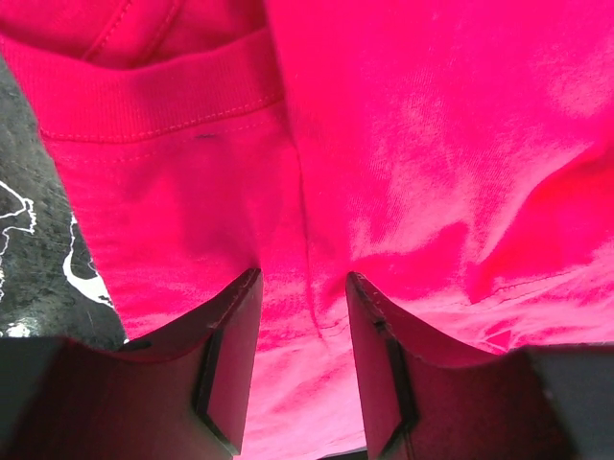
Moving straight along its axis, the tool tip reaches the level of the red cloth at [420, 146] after 23 mm.
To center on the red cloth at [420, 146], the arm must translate right.
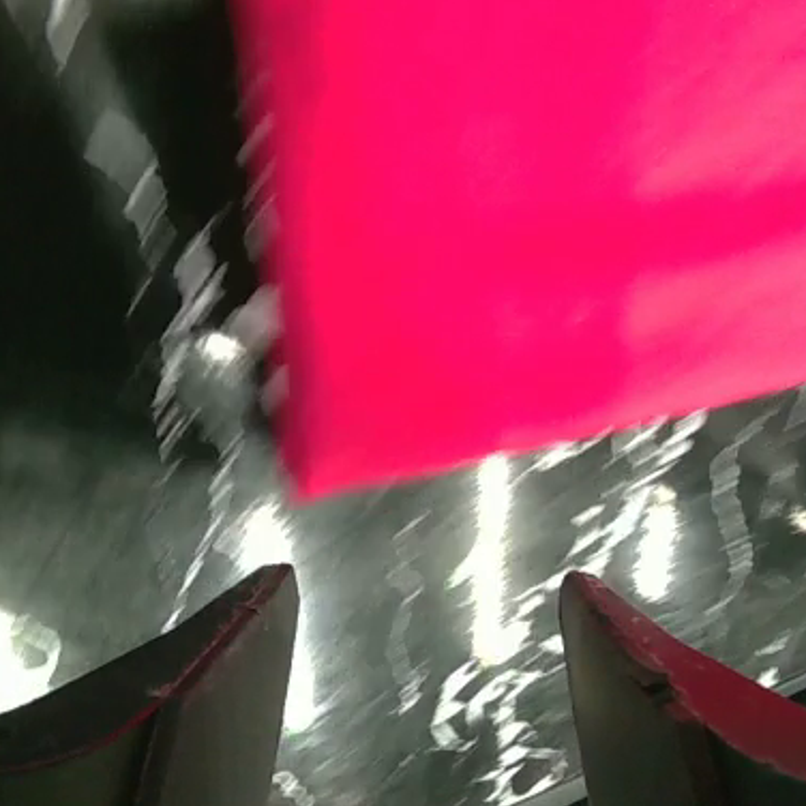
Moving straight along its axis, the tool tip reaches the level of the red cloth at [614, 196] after 42 mm.
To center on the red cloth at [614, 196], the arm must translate right.
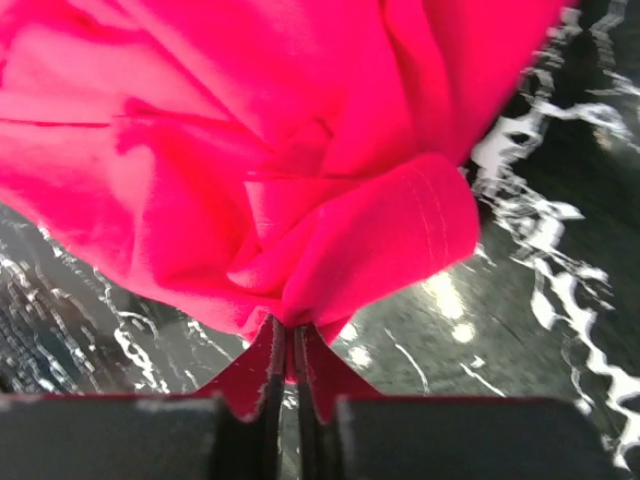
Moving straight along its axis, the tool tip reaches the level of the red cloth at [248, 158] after 74 mm.
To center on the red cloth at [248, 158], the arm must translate left.
